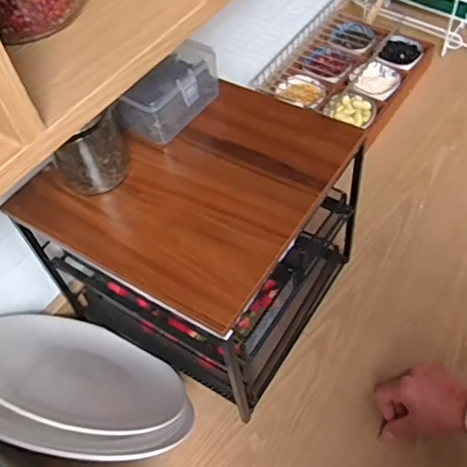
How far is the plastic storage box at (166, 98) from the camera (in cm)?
62.1
